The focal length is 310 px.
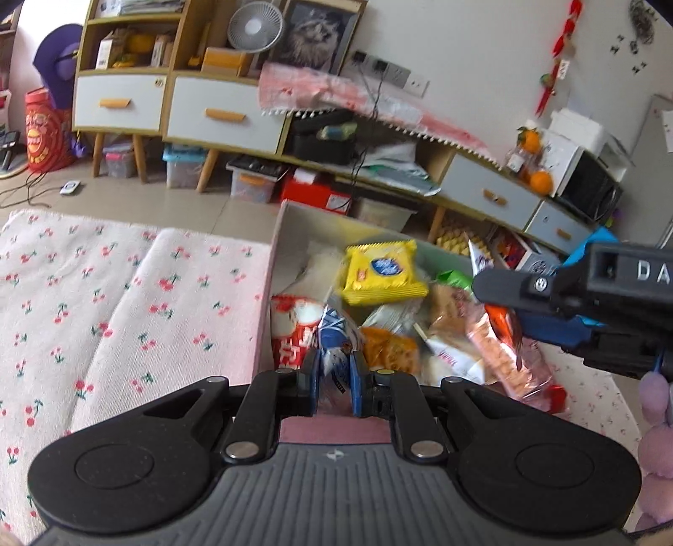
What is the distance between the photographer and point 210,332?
0.20 m

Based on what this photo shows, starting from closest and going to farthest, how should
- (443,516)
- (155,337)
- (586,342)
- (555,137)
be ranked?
(443,516)
(586,342)
(155,337)
(555,137)

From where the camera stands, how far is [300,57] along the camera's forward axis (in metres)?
0.88

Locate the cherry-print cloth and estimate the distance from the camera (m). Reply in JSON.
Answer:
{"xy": [126, 294], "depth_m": 0.193}

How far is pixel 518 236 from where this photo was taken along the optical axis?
124.2cm

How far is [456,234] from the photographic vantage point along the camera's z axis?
1.25 m

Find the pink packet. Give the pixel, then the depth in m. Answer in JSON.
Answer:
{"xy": [508, 357], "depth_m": 0.190}

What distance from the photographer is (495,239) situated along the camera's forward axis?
1.40 m

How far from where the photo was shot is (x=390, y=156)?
0.95 metres

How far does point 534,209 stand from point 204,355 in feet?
4.29

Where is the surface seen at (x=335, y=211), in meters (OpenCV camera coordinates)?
(0.006, -0.245, 1.025)

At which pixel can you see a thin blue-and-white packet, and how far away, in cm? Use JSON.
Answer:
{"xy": [332, 335], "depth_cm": 14.9}

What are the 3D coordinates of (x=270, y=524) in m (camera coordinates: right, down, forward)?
(-0.010, 0.039, 0.039)

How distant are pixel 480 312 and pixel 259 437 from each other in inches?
7.91

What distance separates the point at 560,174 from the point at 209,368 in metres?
1.34

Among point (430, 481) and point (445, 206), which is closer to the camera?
point (430, 481)

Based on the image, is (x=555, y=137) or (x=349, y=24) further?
(x=555, y=137)

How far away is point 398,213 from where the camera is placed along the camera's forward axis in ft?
3.55

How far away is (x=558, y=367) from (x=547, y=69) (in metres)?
1.39

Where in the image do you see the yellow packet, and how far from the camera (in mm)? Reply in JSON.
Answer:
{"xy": [382, 271], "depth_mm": 234}

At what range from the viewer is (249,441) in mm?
61
